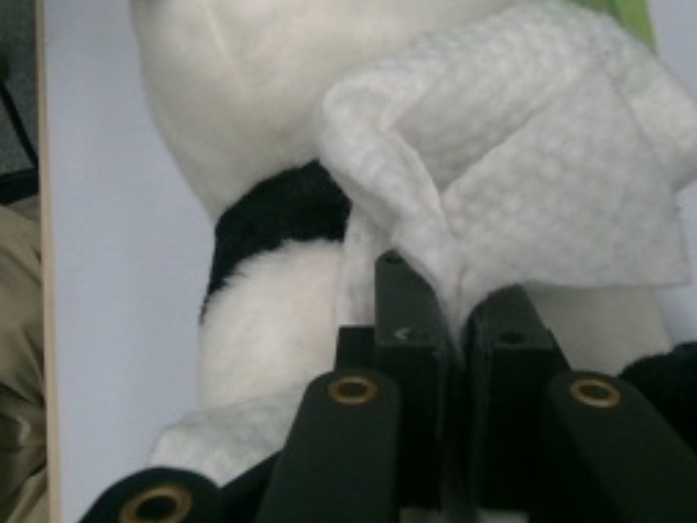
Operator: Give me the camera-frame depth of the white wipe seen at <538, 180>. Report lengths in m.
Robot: 0.094
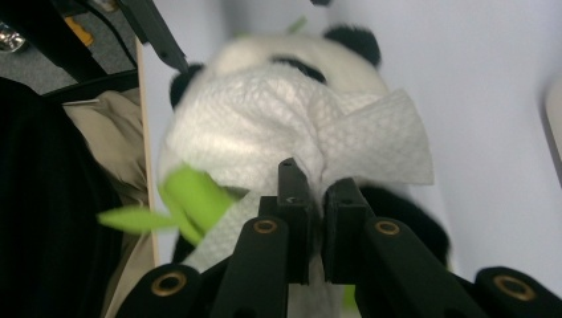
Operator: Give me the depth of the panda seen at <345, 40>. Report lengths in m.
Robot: 0.171
